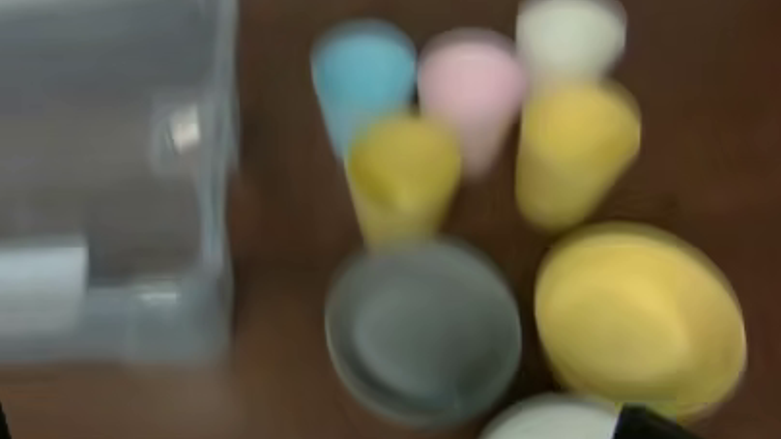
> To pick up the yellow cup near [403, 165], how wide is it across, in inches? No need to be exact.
About 3 inches.
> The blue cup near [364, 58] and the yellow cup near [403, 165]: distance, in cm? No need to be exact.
About 10 centimetres.
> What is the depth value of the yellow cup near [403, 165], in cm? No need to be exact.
About 44 centimetres.
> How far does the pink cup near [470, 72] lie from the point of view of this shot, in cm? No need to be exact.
About 47 centimetres.
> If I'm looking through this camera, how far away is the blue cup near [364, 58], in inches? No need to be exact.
About 19 inches.
